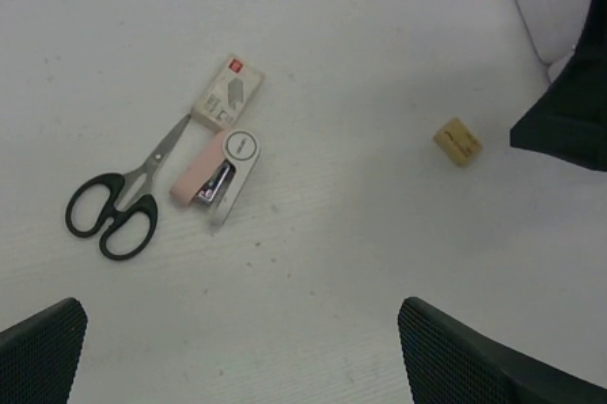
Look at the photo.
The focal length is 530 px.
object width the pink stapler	4 cm
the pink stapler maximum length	6 cm
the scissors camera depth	36 cm
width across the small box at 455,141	3 cm
